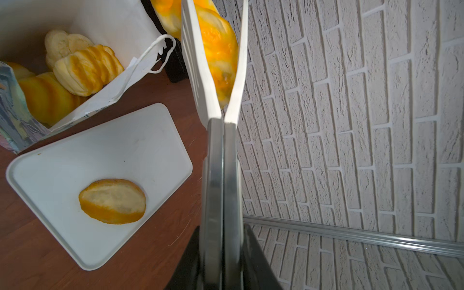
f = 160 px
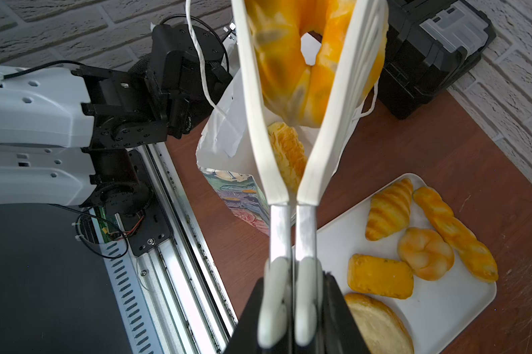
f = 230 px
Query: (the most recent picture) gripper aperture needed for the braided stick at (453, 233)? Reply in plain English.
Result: 4.5 cm, roughly.
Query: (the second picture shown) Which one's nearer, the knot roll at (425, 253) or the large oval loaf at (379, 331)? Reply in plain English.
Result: The large oval loaf is closest.
